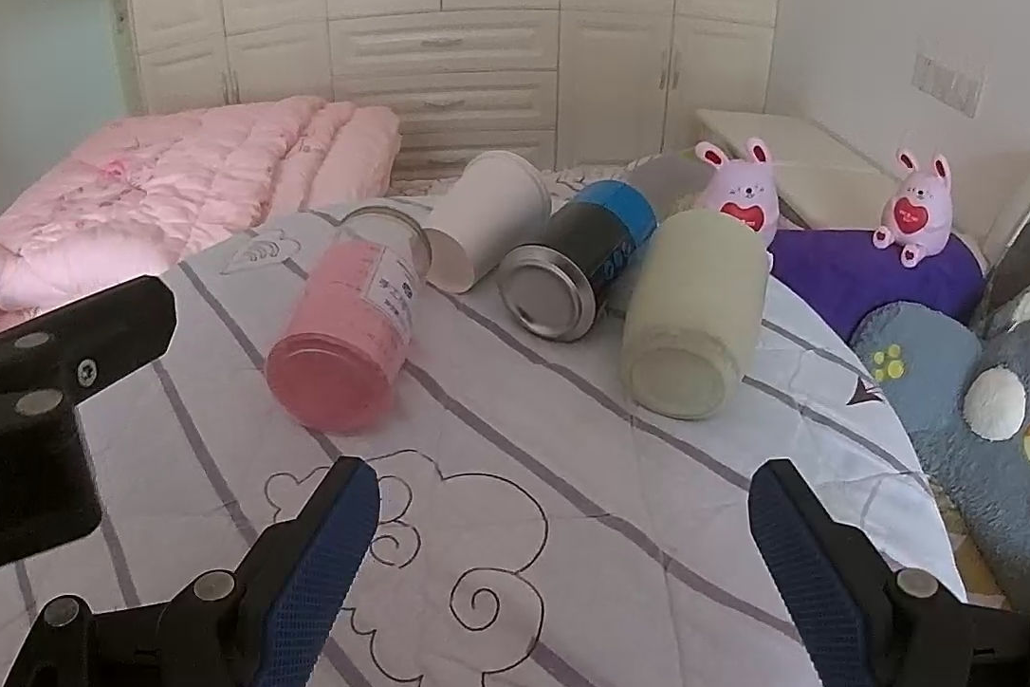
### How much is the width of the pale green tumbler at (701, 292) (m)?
0.067 metres

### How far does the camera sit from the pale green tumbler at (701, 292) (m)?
0.285 metres

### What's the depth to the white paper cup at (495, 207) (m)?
0.386 metres

